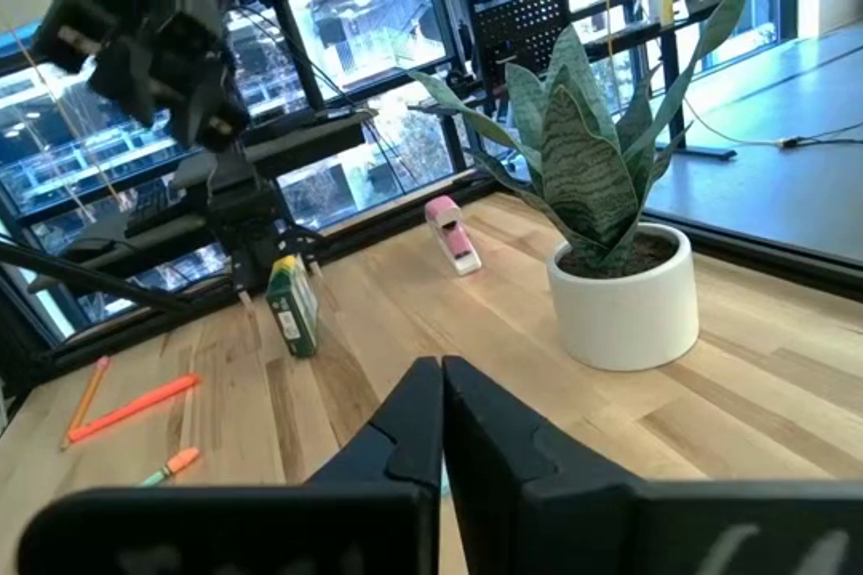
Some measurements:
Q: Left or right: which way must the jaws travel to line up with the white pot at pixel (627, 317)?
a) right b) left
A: a) right
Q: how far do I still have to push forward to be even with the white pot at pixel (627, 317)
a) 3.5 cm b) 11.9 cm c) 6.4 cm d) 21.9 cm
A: d) 21.9 cm
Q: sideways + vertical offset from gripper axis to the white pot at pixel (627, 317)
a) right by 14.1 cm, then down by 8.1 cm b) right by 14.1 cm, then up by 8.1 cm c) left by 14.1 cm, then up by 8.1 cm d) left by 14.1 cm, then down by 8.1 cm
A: a) right by 14.1 cm, then down by 8.1 cm
